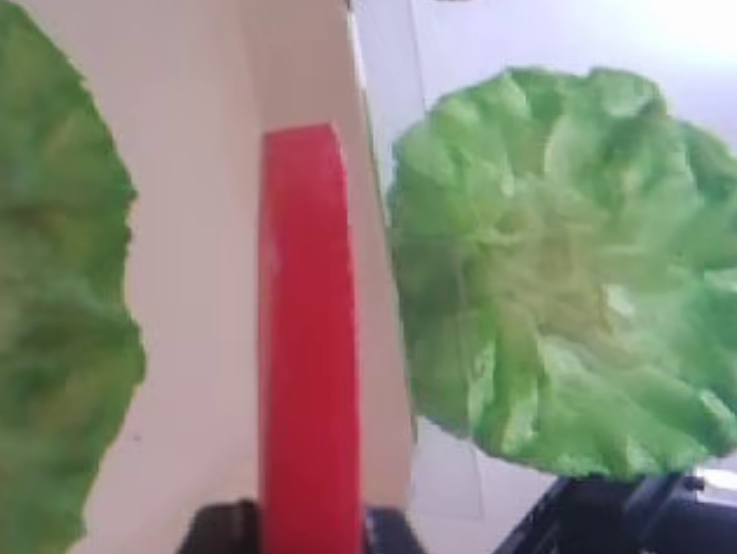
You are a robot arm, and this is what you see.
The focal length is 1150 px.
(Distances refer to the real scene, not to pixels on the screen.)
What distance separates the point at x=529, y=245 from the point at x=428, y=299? 1.2 in
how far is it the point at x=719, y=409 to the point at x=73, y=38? 7.6 in
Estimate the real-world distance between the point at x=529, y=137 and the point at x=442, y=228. 1.3 in
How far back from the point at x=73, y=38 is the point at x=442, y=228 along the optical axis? 3.7 in
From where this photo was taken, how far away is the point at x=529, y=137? 12.3 in
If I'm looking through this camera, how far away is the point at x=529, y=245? 12.6 in
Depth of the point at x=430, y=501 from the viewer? 13.1 in
